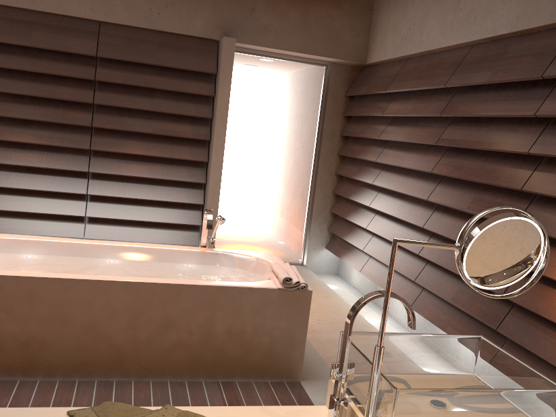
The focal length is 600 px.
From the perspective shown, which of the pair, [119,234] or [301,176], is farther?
[301,176]

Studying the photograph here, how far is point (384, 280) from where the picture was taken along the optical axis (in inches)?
182

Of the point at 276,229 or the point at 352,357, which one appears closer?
the point at 352,357

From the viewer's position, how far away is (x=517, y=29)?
3325 millimetres

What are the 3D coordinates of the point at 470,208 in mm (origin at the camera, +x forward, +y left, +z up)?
(3502, -1139, 2)

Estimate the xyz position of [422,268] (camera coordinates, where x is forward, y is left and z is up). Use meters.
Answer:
(4.09, -0.99, -0.42)

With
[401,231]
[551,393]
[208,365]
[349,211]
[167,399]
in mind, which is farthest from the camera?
[349,211]

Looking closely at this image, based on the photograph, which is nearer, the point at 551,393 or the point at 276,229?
the point at 551,393

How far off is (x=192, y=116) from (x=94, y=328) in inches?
110

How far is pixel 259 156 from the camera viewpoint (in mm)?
5738

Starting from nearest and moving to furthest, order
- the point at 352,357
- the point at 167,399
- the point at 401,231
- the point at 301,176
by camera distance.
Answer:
the point at 352,357 < the point at 167,399 < the point at 401,231 < the point at 301,176

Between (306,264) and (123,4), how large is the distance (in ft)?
9.47

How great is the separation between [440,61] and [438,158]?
0.74m

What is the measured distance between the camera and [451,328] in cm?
360

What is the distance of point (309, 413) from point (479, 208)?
7.53 feet

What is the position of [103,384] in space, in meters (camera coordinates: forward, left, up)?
(2.86, 0.83, -0.84)

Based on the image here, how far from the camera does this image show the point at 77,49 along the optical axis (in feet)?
16.1

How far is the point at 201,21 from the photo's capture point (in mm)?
5160

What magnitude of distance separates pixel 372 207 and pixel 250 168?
1.38 metres

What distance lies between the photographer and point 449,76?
155 inches

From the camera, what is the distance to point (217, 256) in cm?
376

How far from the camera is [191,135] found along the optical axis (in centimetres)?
521

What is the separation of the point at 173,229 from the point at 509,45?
10.4 ft
